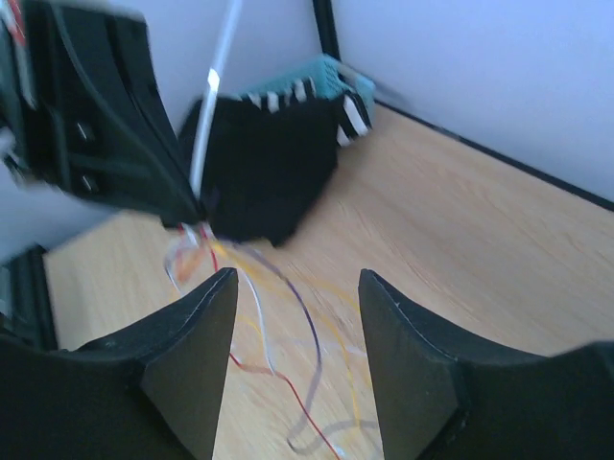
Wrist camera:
The camera is separated from the spot at pixel column 132, row 128 by 197 mm.
Of the spot at pixel column 396, row 14 and the spot at pixel column 132, row 194, the one farther from the camera is the spot at pixel column 396, row 14.
Between the spot at pixel column 151, row 117 and the spot at pixel column 453, row 365, the one closer to the camera is the spot at pixel column 453, row 365.
Between the spot at pixel column 41, row 364 and the spot at pixel column 538, row 221, the one that lies farther from the camera is the spot at pixel column 538, row 221.
The distance of the spot at pixel column 41, row 364 from the spot at pixel column 453, row 365 is about 54 mm.
